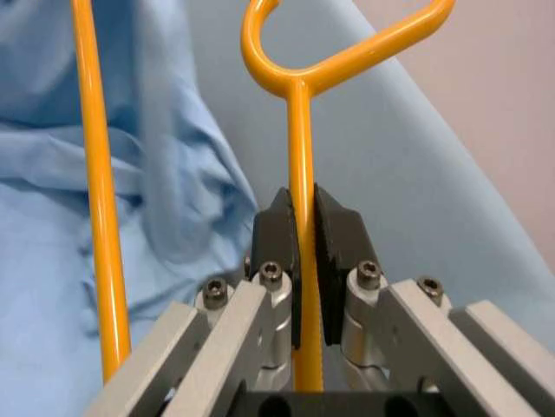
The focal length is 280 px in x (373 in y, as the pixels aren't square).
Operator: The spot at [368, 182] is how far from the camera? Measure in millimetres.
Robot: 569 millimetres, roughly.
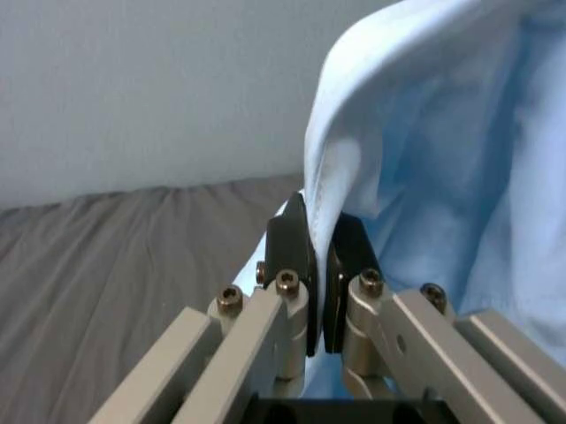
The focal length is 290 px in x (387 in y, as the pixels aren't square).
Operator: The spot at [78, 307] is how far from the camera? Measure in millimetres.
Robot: 425 millimetres, roughly.
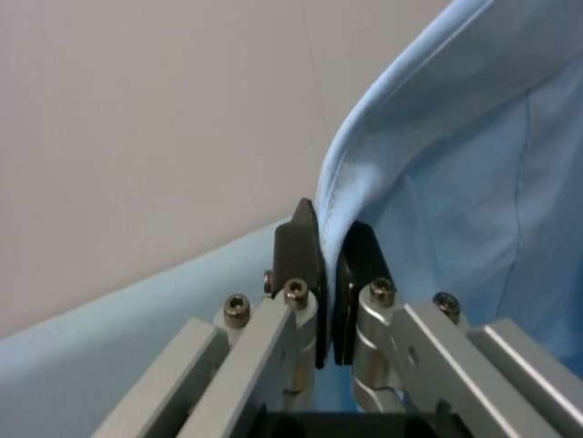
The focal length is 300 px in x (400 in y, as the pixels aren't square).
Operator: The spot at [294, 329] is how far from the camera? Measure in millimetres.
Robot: 85 millimetres, roughly.
